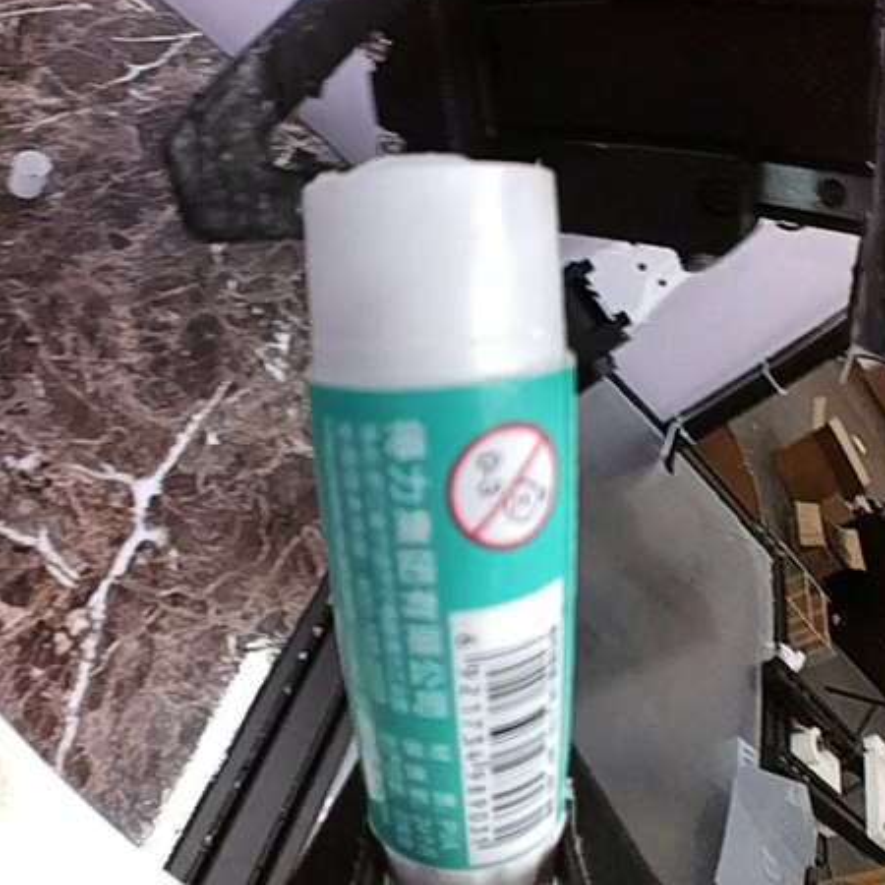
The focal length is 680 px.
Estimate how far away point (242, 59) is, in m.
0.081
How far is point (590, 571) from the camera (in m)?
0.559
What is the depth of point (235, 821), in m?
0.276
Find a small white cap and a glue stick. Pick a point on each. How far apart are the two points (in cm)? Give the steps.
Small white cap: pixel (30, 166), depth ~ 35.4 cm
Glue stick: pixel (441, 374), depth ~ 5.1 cm
Offset in the image plane ~ 31.2 cm
Depth offset = 35.4 - 5.1 = 30.3 cm
Straight-line distance = sqrt(offset in the image plane**2 + depth offset**2) = sqrt(31.2**2 + 30.3**2) = 43.5 cm
